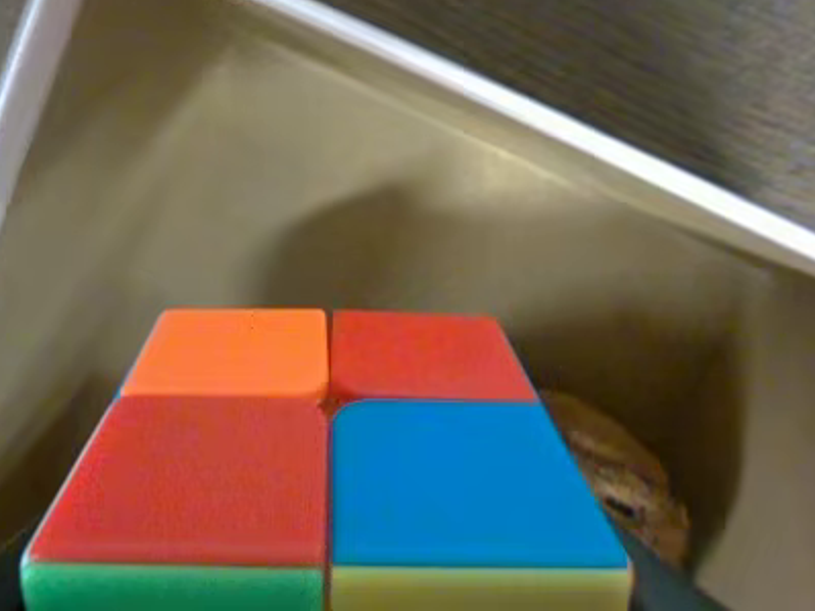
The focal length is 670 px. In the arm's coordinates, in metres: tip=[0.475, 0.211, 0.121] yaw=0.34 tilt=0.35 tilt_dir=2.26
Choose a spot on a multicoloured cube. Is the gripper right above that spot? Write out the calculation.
Multicoloured cube: pixel (331, 458)
Where the gripper would land: (376, 308)
Error right in the picture ≈ 0.004 m
Error up in the picture ≈ 0.015 m (measured in the arm's xy plane; from this camera angle, the point appears below the landing spot)
Picture right, in the arm's axes = (cos(yaw), sin(yaw)) = (cos(0.34), sin(0.34)) = (0.943, 0.333)
Picture up, in the arm's axes = (-sin(yaw), cos(yaw)) = (-0.333, 0.943)
Move = error right * picture right + error up * picture up = 0.004 * (0.943, 0.333) + 0.015 * (-0.333, 0.943) = (-0.001, 0.015) m
Goal = tip + move = (0.475, 0.211) + (-0.001, 0.015) = (0.474, 0.226) m
Distance to move = sqrt((-0.001)^2 + 0.015^2) = 0.015 m
Lined up (within 0.02 m)? 0.015 < 0.02, so yes
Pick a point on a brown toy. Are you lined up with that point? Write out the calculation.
Brown toy: pixel (624, 477)
Where the gripper would land: (376, 308)
Error right in the picture ≈ 0.063 m
Error up in the picture ≈ -0.028 m
Picture right, in the arm's axes = (cos(yaw), sin(yaw)) = (cos(0.34), sin(0.34)) = (0.943, 0.333)
Picture up, in the arm's axes = (-sin(yaw), cos(yaw)) = (-0.333, 0.943)
Move = error right * picture right + error up * picture up = 0.063 * (0.943, 0.333) + (-0.028) * (-0.333, 0.943) = (0.069, -0.005) m
Goal = tip + move = (0.475, 0.211) + (0.069, -0.005) = (0.544, 0.206) m
Distance to move = sqrt(0.069^2 + (-0.005)^2) = 0.069 m
Lined up (within 0.02 m)? 0.069 >= 0.02, so no
